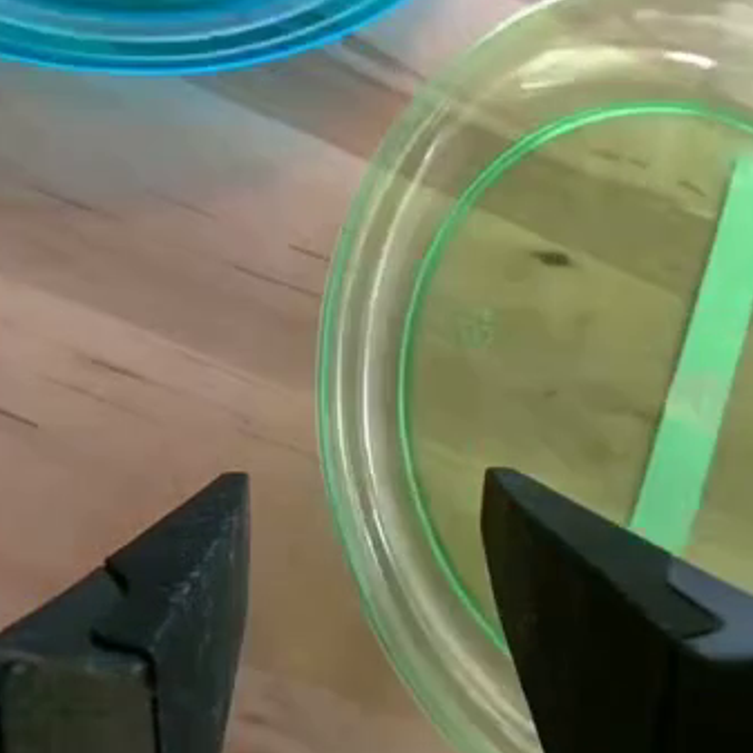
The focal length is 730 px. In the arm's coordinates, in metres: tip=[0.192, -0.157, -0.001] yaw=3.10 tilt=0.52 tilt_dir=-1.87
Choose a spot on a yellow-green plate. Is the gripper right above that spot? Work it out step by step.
Yellow-green plate: pixel (646, 398)
Going straight down, the gripper lands at: (351, 497)
Error right in the image ≈ 0.057 m
Error up in the image ≈ 0.018 m
Image right, in the arm's axes = (cos(yaw), sin(yaw)) = (cos(3.10), sin(3.10)) = (-0.999, 0.042)
Image up, in the arm's axes = (-sin(yaw), cos(yaw)) = (-0.042, -0.999)
Move = error right · image right + error up · image up = 0.057 · (-0.999, 0.042) + 0.018 · (-0.042, -0.999) = (-0.058, -0.016) m
New position = tip + move = (0.192, -0.157) + (-0.058, -0.016) = (0.134, -0.173) m
Length of the move = √((-0.058)² + (-0.016)²) = 0.060 m
Lined up (within 0.02 m)? 0.060 ≥ 0.02, so no
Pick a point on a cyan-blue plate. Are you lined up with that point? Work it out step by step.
Cyan-blue plate: pixel (132, 18)
Going straight down, the gripper lands at: (351, 497)
Error right in the image ≈ -0.039 m
Error up in the image ≈ 0.080 m
Image right, in the arm's axes = (cos(yaw), sin(yaw)) = (cos(3.10), sin(3.10)) = (-0.999, 0.042)
Image up, in the arm's axes = (-sin(yaw), cos(yaw)) = (-0.042, -0.999)
Move = error right · image right + error up · image up = -0.039 · (-0.999, 0.042) + 0.080 · (-0.042, -0.999) = (0.036, -0.082) m
New position = tip + move = (0.192, -0.157) + (0.036, -0.082) = (0.228, -0.239) m
Length of the move = √(0.036² + (-0.082)²) = 0.090 m
Lined up (within 0.02 m)? 0.090 ≥ 0.02, so no
